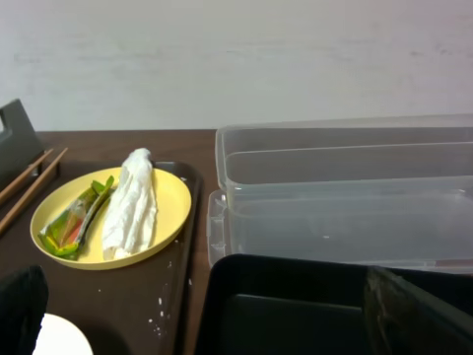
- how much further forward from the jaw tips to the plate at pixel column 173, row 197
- approximately 28.4 cm
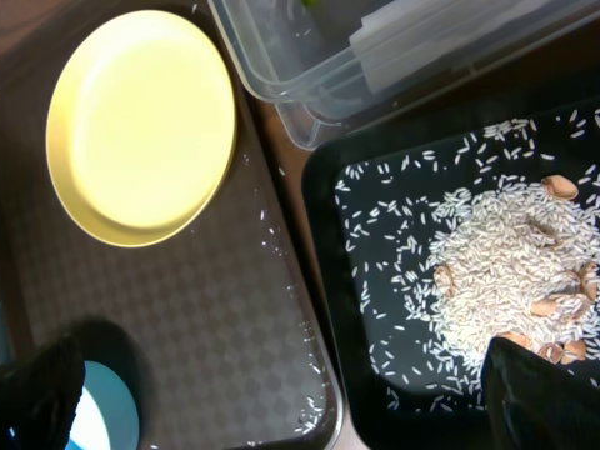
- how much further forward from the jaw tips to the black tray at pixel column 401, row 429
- approximately 10.5 cm
